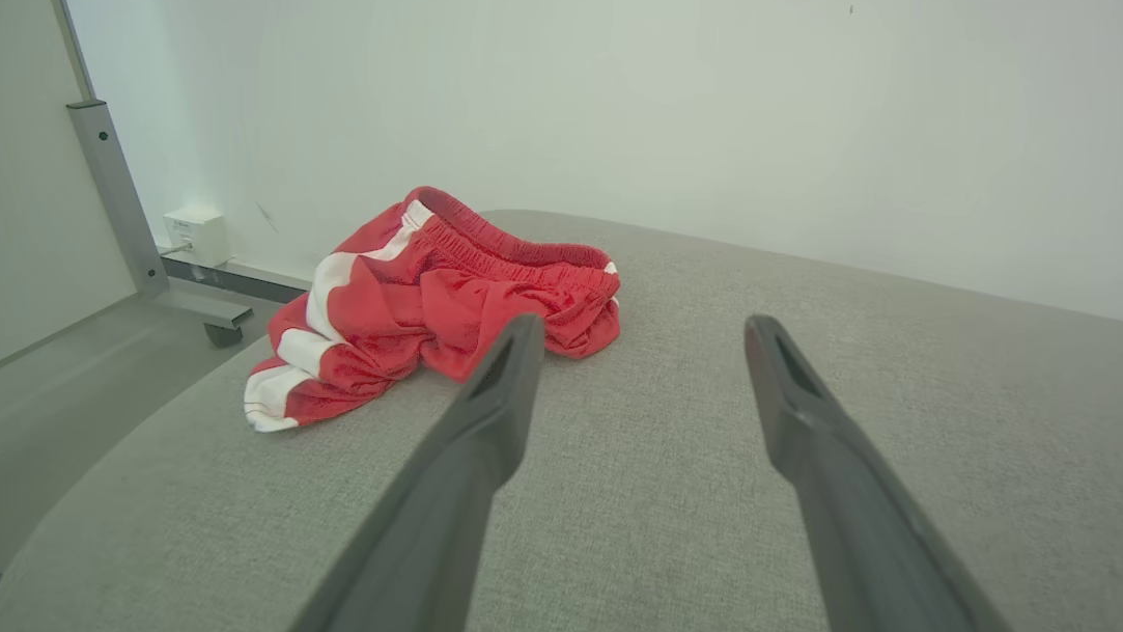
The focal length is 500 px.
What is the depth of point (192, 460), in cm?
24.4
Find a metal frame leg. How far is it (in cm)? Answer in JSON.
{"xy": [110, 190], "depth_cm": 66.5}
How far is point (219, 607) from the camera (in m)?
0.190
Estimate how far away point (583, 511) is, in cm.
23.3
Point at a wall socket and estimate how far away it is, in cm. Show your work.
Position in the image: (197, 231)
Opposite edges: (191, 204), (205, 266)
Size in the image = √((205 - 191)² + (266 - 204)²) = 64 px
Actual size ≈ 11.3 cm
Depth = focal length · actual size / size in the image = 500 · 11.3 / 64 = 88.3 cm
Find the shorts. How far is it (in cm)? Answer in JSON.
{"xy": [430, 304], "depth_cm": 28.1}
